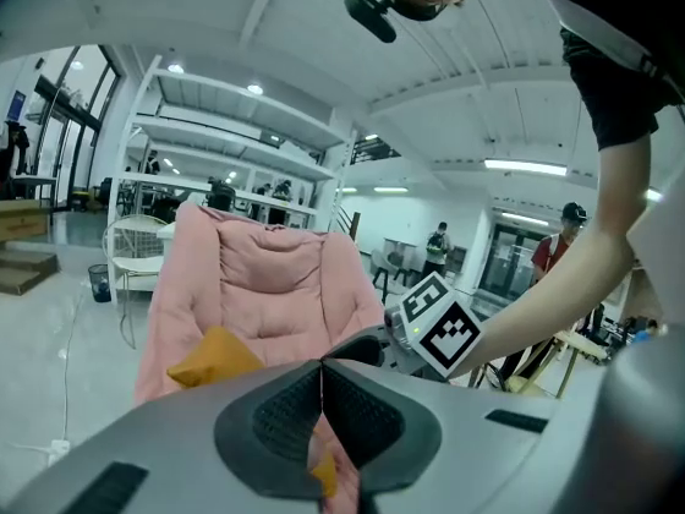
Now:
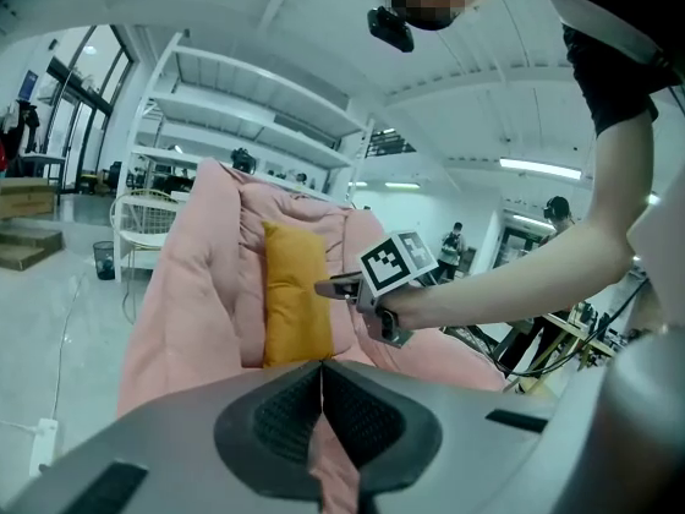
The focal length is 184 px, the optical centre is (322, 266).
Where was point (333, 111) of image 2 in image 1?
[315, 126]
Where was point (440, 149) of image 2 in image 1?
[426, 153]
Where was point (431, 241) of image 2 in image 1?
[420, 242]
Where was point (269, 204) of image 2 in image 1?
[246, 241]
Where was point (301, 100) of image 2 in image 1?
[283, 116]
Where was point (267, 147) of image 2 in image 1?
[252, 163]
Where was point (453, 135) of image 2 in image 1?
[437, 138]
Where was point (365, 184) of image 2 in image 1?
[353, 189]
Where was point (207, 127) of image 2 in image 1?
[192, 147]
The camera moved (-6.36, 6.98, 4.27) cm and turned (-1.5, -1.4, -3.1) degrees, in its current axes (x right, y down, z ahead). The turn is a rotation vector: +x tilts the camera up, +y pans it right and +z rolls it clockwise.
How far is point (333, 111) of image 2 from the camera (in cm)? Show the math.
In image 1: (315, 126)
Lens distortion: too large to triangulate
Depth ≈ 146.9 cm
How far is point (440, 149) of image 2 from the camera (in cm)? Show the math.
In image 1: (426, 153)
Lens distortion: too large to triangulate
Depth ≈ 297.9 cm
